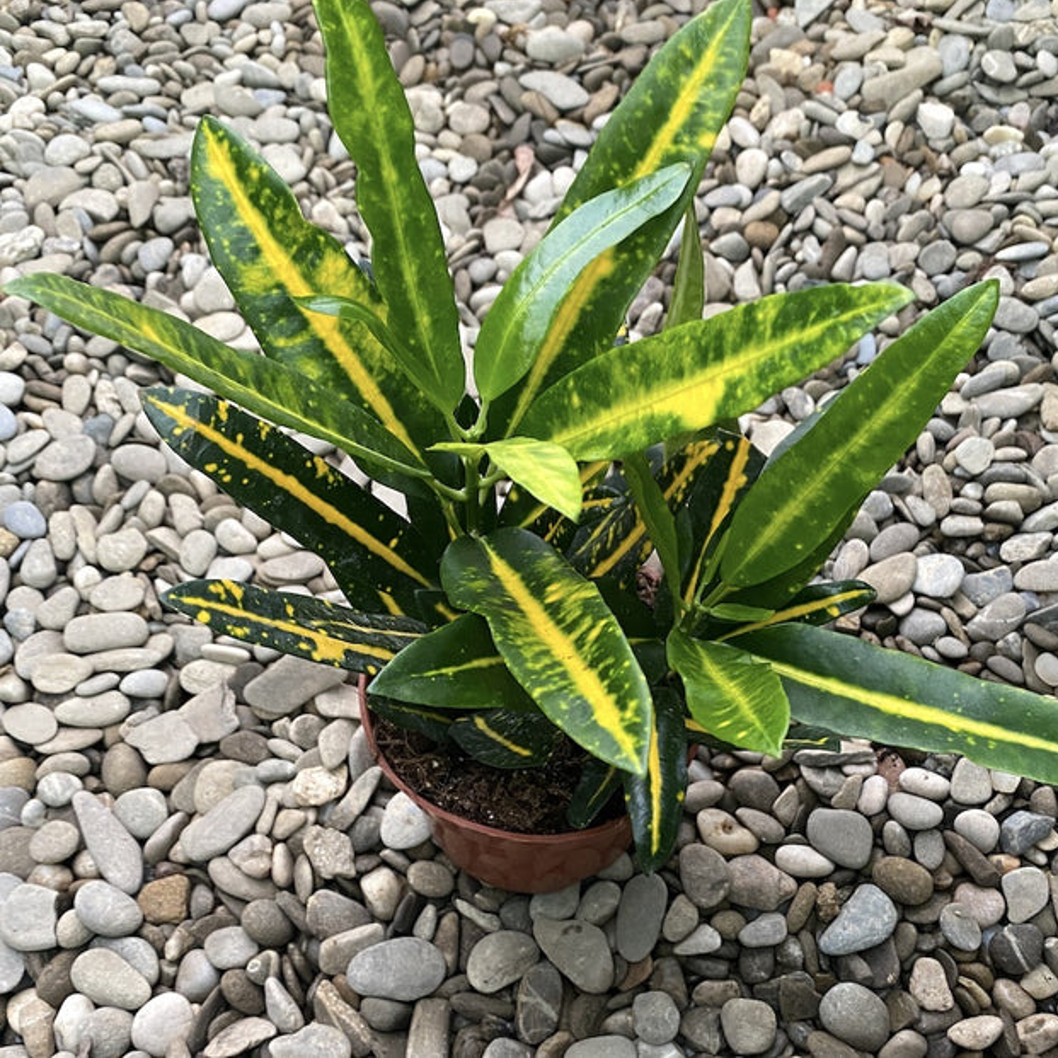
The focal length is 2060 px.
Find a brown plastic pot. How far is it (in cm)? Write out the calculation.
Pixel: (508, 845)
Edge pixels: (368, 743), (593, 873)
Span in pixels = √((593 − 368)² + (873 − 743)²) = 260 px
Physical span ≈ 11.7 cm
Depth = focal length × physical span ÷ span in pixels = 2060 × 11.7 ÷ 260 = 92.7 cm
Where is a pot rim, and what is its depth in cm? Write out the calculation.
Pixel: (457, 818)
Edge pixels: (368, 743), (624, 825)
Span in pixels = √((624 − 368)² + (825 − 743)²) = 269 px
Physical span ≈ 11.6 cm
Depth = focal length × physical span ÷ span in pixels = 2060 × 11.6 ÷ 269 = 88.8 cm
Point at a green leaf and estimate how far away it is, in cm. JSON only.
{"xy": [970, 716], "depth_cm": 76.9}
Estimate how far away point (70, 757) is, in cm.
104.4
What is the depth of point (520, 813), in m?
0.92
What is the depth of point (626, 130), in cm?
80.7
